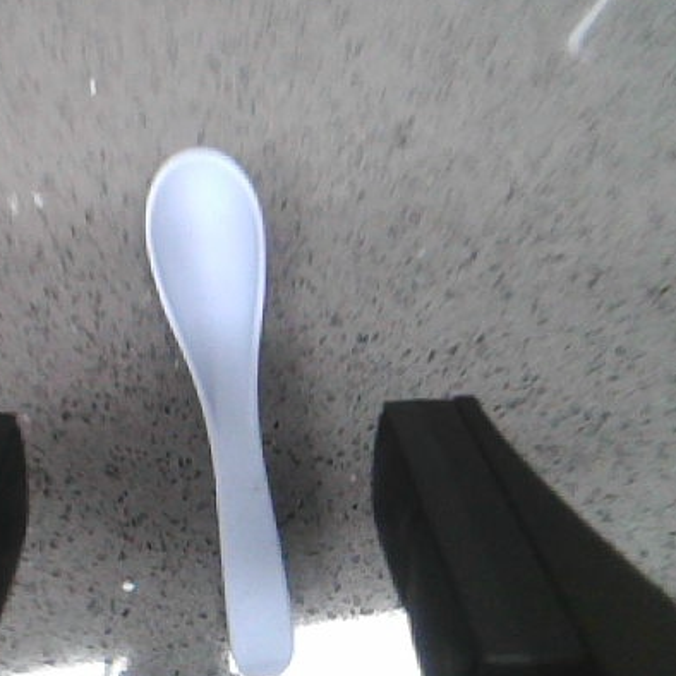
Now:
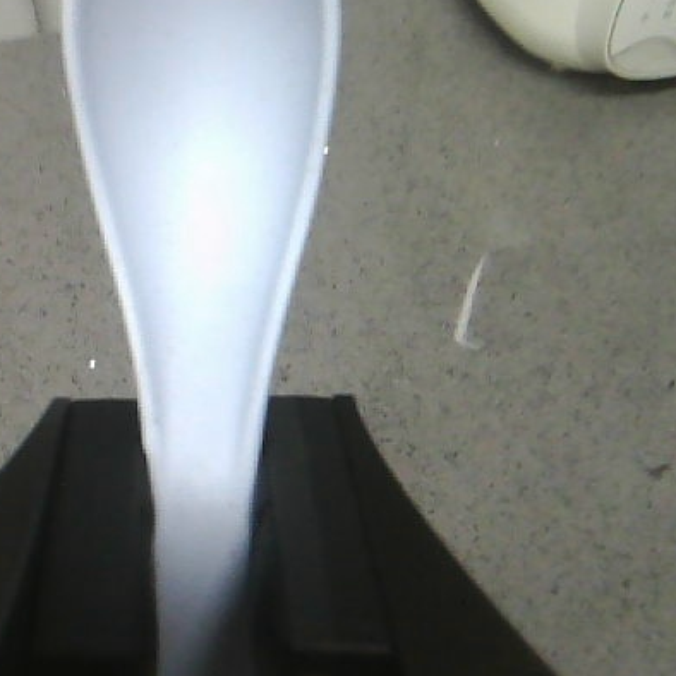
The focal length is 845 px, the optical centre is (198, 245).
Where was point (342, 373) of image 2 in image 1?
[488, 132]
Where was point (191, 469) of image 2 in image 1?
moved
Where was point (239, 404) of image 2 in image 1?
moved
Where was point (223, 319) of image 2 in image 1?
moved
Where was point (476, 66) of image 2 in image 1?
out of view
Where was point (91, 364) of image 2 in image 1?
[83, 75]
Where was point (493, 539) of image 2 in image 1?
out of view
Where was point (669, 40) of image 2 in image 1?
out of view
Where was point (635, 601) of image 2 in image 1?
out of view
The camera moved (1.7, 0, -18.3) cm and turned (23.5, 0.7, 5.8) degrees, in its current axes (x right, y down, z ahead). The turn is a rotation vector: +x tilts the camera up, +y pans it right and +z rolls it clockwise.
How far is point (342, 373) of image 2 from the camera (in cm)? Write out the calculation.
In image 1: (488, 132)
Lens distortion: small
With the camera's turn undone = (488, 132) rotated by (-23.5, -0.7, -5.8) degrees = (488, 455)
Parallax in x = 488 - 342 = 146 px
Pixels from centre = 488 - 198 = 290 px
Depth = (focal length · move right - pixels from centre · move ahead) / parallax = (845 · 1.7 - 290 · (-18.3)) / 146 = (1436.5 - (-5307)) / 146 = 6743.5 / 146 = 46.2 cm
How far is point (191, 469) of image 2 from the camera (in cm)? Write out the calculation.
In image 1: it moved, so can't triangulate
Depth ≈ 10.1 cm
